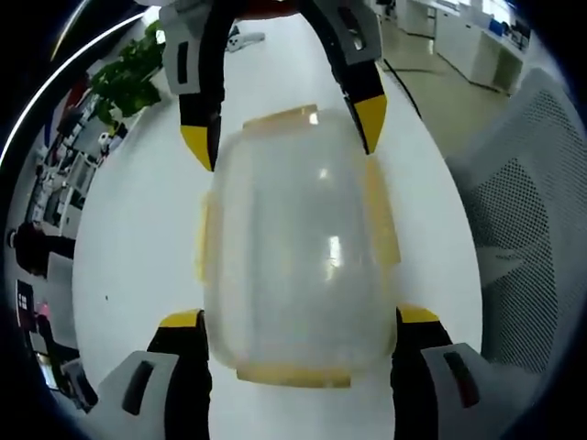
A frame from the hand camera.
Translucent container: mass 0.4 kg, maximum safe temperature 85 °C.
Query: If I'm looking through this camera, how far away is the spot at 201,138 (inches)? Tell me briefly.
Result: It's roughly 4.6 inches from the lens.
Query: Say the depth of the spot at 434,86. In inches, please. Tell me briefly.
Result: 44.0 inches from the camera.
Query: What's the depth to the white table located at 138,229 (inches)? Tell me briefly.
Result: It's 9.9 inches away.
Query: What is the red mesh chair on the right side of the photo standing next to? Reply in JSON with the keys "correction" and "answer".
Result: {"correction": "The mesh chair is grey, not red.", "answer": "a white table"}
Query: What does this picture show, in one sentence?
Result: It shows a translucent, whitish container on a white table, surrounded by black and grey gripper fingers with yellow tips, in an office-like or lab-like room.
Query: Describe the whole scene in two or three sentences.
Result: A fisheye view looks down at a white table, where a translucent, whitish container with tan tabs around its edges sits between black and grey gripper fingers with yellow tips. A green plant stands toward the upper left, and a grey mesh chair is on the right. The background looks like an office or lab, with cluttered desks on the left and white cabinets at the upper right.
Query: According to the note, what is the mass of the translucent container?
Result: 0.4 kg
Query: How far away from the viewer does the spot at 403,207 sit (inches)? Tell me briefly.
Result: The depth is 6.4 inches.
